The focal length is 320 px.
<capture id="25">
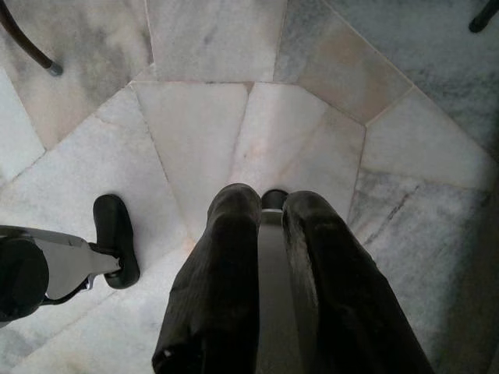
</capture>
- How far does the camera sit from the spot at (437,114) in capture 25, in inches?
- roughly 24.3 inches
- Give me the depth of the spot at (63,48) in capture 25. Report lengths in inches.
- roughly 25.1 inches
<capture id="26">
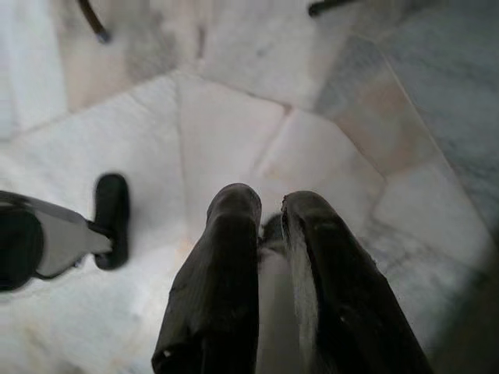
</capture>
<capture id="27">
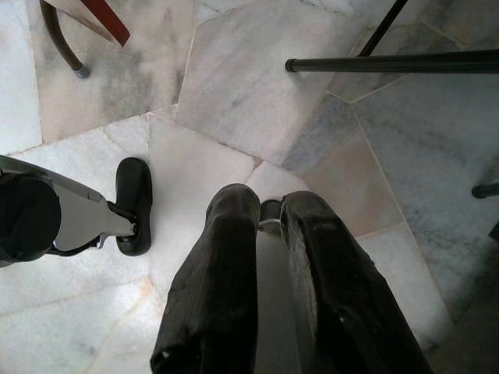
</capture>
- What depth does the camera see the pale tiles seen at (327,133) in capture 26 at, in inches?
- roughly 25.4 inches
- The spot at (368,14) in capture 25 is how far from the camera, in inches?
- roughly 23.7 inches
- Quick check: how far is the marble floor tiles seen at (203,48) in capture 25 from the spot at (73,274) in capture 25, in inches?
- roughly 18.3 inches
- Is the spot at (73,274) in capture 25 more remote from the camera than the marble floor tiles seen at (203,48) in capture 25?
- no
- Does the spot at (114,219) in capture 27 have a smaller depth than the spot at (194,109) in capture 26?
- yes
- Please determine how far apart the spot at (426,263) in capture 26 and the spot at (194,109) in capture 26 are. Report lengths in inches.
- roughly 22.4 inches
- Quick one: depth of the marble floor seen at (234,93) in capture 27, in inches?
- roughly 24.8 inches
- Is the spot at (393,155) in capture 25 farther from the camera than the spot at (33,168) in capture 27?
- yes
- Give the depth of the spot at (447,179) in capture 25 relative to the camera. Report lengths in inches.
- roughly 24.5 inches
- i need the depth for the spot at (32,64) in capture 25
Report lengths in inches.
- roughly 25.3 inches
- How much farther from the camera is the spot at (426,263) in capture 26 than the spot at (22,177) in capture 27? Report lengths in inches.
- 13.7 inches
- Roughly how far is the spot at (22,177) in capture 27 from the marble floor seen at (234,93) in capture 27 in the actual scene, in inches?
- roughly 16.8 inches
